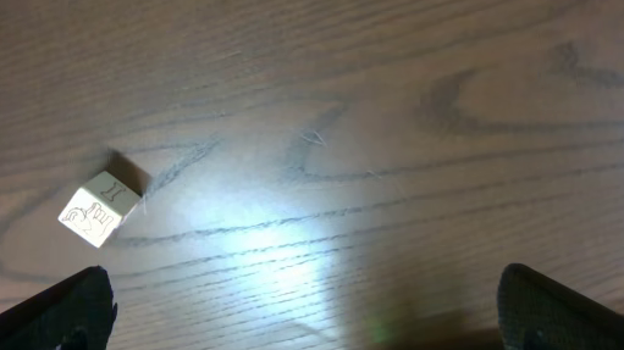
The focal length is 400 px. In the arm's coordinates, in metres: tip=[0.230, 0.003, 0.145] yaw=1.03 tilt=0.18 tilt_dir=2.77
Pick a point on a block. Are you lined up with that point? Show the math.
Block: pixel (103, 201)
Going straight down, the gripper lands at: (308, 142)
Error right in the image ≈ -0.122 m
Error up in the image ≈ -0.031 m
Image right, in the arm's axes = (cos(yaw), sin(yaw)) = (cos(1.03), sin(1.03)) = (0.515, 0.857)
Image up, in the arm's axes = (-sin(yaw), cos(yaw)) = (-0.857, 0.515)
Move = error right × image right + error up × image up = -0.122 × (0.515, 0.857) + (-0.031) × (-0.857, 0.515) = (-0.036, -0.121) m
Target = tip + move = (0.230, 0.003) + (-0.036, -0.121) = (0.194, -0.118) m
Length of the move = √((-0.036)² + (-0.121)²) = 0.126 m
Lined up (within 0.02 m)? 0.126 ≥ 0.02, so no
